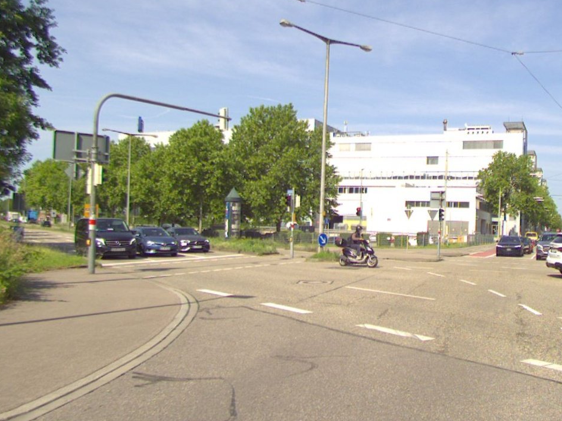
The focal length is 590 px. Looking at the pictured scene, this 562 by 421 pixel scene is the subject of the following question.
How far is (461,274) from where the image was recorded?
19649mm

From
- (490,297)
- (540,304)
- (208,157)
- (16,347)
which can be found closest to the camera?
(16,347)

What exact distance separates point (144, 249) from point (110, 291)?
16490 mm

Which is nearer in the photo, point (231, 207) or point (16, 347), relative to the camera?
point (16, 347)

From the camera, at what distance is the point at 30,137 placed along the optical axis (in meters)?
30.5

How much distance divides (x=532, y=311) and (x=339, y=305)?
3.69 m

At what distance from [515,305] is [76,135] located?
43.9 ft

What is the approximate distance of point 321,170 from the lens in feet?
222

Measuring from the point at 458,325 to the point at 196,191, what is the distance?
2356 inches

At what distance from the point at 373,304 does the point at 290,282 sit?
5.00m

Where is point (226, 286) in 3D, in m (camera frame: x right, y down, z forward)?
(-1.32, 1.83, 14.75)

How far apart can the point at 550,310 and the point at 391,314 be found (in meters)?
3.27

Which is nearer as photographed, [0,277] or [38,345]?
[38,345]

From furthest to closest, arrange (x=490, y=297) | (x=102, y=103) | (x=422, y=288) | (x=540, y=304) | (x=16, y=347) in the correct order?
(x=102, y=103)
(x=422, y=288)
(x=490, y=297)
(x=540, y=304)
(x=16, y=347)

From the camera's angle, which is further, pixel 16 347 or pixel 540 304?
pixel 540 304

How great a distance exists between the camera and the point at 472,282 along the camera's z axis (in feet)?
54.6

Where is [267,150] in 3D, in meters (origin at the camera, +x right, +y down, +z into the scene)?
(-1.34, -6.48, 67.18)

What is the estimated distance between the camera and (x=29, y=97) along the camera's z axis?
31.4 metres

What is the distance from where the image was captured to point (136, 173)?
7817cm

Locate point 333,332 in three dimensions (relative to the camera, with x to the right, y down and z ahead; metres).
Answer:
(0.78, 1.70, 8.48)

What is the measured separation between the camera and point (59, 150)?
718 inches

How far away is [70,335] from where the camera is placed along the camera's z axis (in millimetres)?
7905

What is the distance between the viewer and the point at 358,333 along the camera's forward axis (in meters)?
8.36
